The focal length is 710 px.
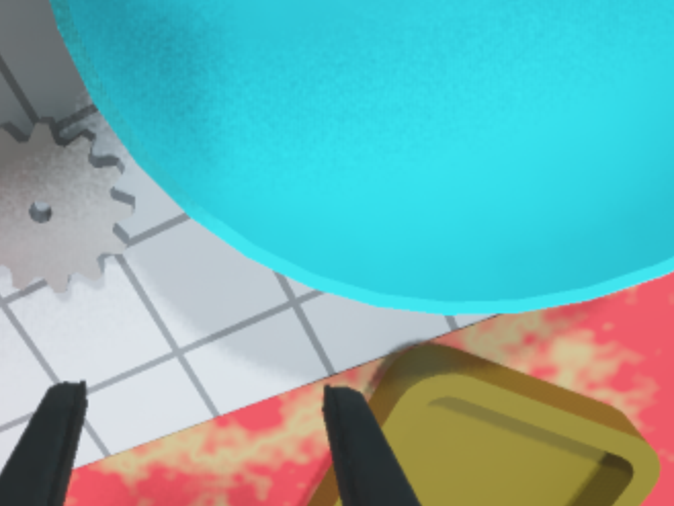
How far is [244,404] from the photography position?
231 millimetres

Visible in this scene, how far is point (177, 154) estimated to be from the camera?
13.6 cm

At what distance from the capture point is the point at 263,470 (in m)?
0.243

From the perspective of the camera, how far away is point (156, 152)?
0.423 ft

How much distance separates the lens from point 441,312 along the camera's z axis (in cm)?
15.0

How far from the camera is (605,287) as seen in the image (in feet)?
0.503

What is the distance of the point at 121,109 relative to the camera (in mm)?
123

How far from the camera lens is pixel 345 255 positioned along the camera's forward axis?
15.3cm
